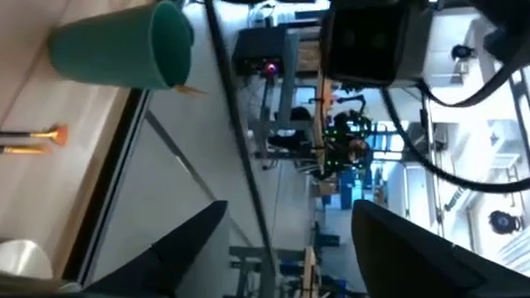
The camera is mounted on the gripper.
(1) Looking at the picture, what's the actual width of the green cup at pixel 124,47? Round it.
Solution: approx. 0.07m
